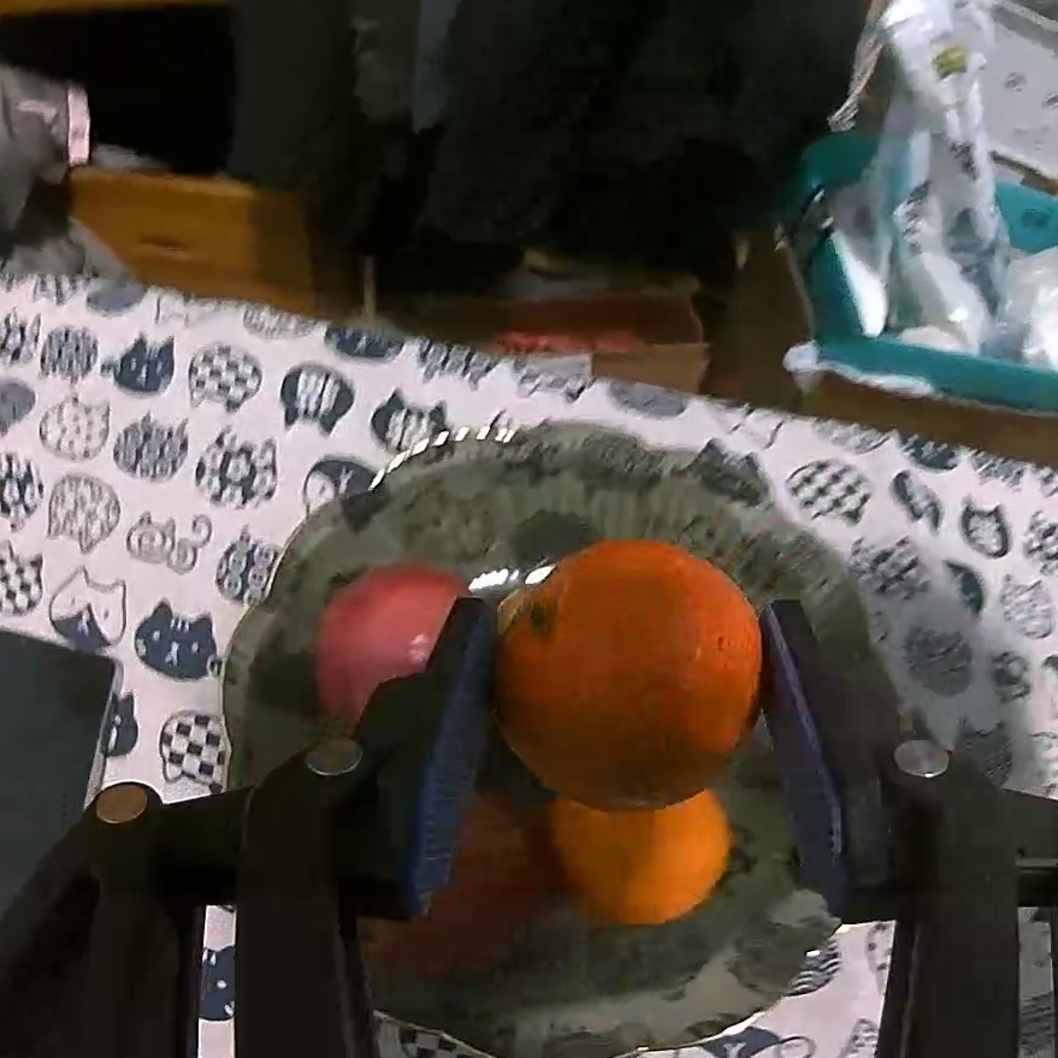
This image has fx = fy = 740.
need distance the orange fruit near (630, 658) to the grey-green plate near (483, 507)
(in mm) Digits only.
238

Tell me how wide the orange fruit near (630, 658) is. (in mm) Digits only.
40

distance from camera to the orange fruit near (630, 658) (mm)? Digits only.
102

